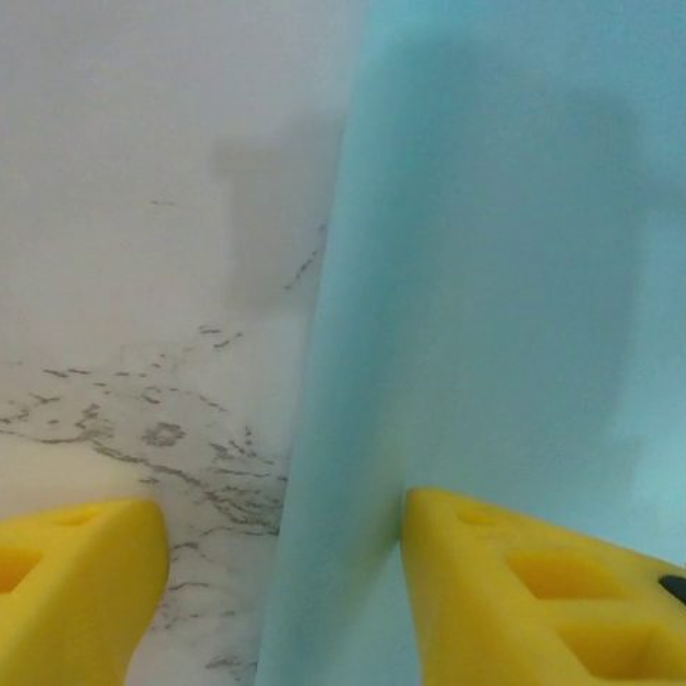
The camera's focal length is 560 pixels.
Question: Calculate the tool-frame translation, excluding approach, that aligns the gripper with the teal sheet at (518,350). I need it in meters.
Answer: You'd move 0.042 m right and 0.024 m up.

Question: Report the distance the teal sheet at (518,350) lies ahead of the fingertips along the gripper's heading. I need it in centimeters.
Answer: Roughly 1.5 cm ahead of the tips.

